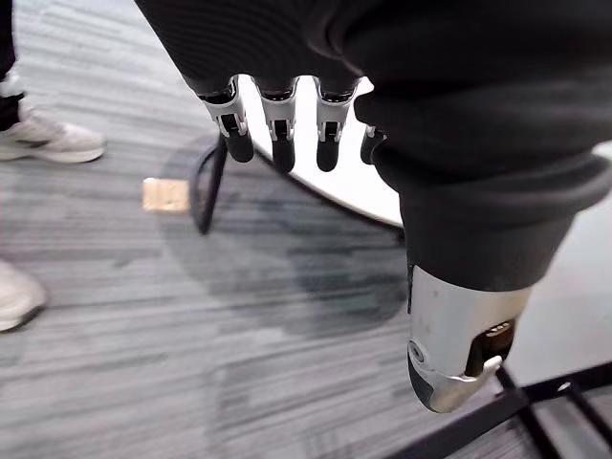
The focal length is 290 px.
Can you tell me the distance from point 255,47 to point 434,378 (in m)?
0.113

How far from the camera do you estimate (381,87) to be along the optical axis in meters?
0.064

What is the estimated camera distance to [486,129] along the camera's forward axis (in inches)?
1.95

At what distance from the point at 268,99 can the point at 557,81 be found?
12.0 centimetres

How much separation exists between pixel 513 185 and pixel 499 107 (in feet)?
0.053

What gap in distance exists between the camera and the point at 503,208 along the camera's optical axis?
0.186 feet

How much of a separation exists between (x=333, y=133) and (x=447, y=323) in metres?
0.122

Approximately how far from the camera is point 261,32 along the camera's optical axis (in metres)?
0.073

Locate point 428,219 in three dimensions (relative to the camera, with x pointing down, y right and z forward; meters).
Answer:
(-0.005, 0.027, 0.068)

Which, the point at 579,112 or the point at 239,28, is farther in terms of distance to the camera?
the point at 239,28

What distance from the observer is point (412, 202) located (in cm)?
6.8

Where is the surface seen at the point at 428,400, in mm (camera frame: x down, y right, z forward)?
(58, 41, 105)

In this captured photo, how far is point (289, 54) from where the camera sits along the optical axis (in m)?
0.080

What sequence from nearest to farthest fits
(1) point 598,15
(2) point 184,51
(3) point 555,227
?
(1) point 598,15
(3) point 555,227
(2) point 184,51

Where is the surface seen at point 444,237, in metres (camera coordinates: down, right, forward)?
(0.000, 0.031, 0.068)

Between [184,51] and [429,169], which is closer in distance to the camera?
[429,169]

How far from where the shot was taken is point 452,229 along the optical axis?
2.57 inches

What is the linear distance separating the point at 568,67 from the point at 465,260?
39 millimetres

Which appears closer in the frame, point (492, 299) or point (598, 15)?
point (598, 15)

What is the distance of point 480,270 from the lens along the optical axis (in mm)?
67

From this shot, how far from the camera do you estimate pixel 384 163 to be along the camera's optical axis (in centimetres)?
7.1

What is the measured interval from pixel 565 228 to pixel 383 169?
41 mm

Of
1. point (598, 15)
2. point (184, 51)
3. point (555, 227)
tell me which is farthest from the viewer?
point (184, 51)
